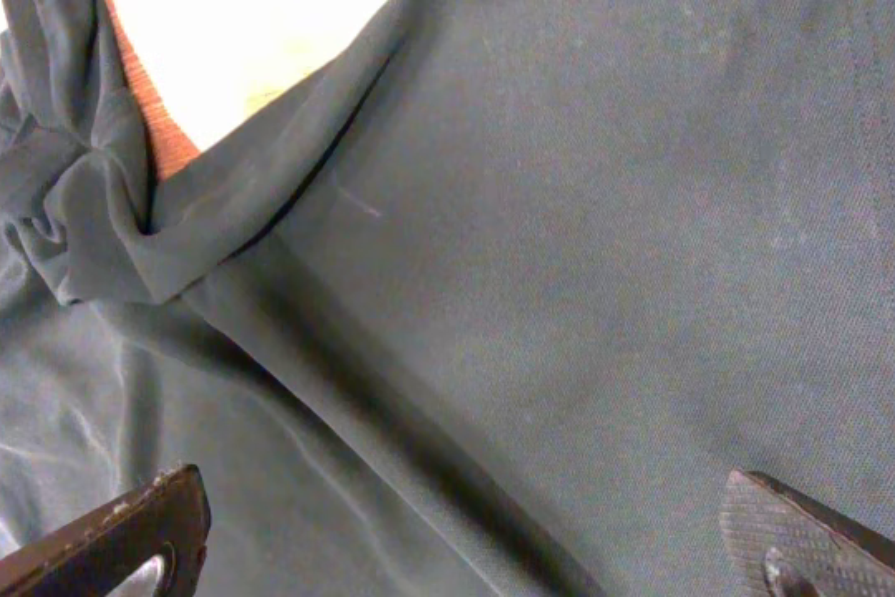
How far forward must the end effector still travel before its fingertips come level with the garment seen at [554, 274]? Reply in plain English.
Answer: 97 mm ahead.
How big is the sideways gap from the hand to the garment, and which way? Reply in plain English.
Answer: That's 26 mm right.
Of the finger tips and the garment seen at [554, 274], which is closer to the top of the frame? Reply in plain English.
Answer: The garment seen at [554, 274] is closer to the top edge than the finger tips.
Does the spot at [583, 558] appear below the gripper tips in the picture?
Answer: Yes.
